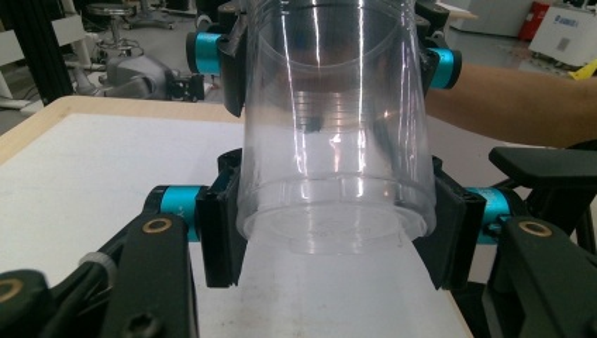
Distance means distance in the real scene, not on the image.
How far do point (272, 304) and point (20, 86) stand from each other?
7.885ft

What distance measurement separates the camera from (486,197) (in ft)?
0.283

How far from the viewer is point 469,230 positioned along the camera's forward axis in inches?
3.20

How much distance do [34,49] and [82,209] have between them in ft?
3.511

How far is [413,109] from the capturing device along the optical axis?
85mm

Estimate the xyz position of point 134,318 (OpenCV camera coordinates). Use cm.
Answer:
(-2.6, 2.4, 4.8)

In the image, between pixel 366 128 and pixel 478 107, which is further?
pixel 478 107

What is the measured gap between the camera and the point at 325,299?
273mm

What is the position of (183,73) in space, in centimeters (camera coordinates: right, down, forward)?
(-76.0, -62.8, 201.3)

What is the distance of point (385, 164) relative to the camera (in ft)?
0.260

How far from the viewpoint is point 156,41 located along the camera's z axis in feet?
10.293

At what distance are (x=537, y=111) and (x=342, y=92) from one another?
39.7cm

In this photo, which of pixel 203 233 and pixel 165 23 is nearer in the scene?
pixel 203 233

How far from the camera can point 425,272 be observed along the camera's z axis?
0.312 metres

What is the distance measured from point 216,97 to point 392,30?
86.43 inches

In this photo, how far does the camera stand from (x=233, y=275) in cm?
9.1

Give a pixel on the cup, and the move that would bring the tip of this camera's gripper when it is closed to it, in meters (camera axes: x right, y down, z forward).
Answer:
[331, 141], offset (-0.001, -0.015, -0.034)
